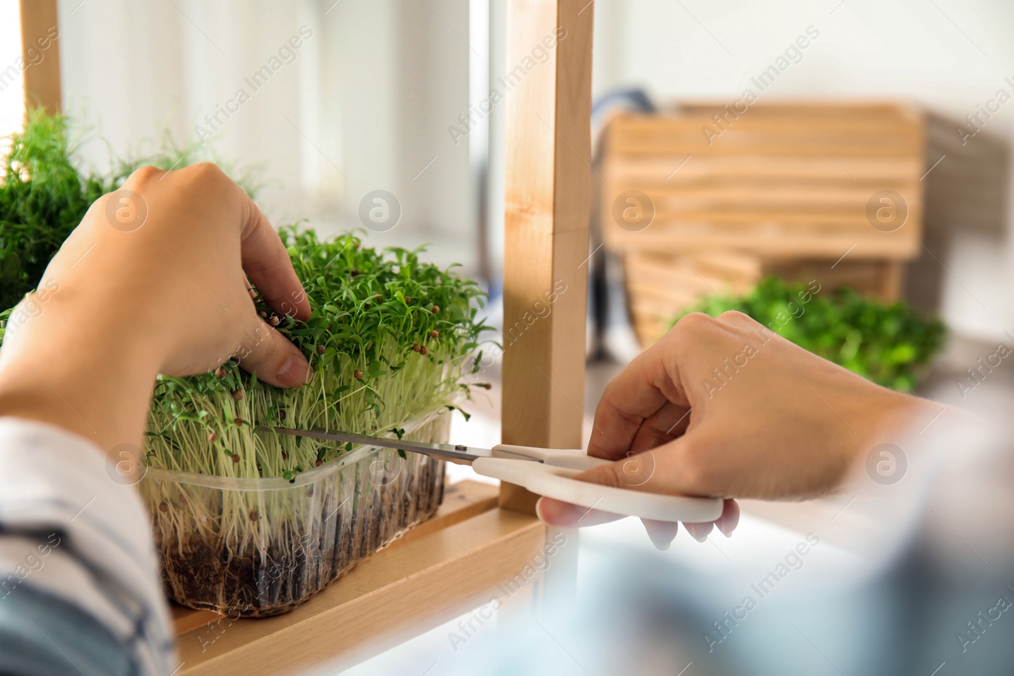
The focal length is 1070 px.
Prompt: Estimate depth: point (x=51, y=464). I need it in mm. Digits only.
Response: 307

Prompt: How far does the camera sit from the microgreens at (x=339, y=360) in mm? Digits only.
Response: 457

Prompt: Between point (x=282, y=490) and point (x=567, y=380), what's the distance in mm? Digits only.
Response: 167

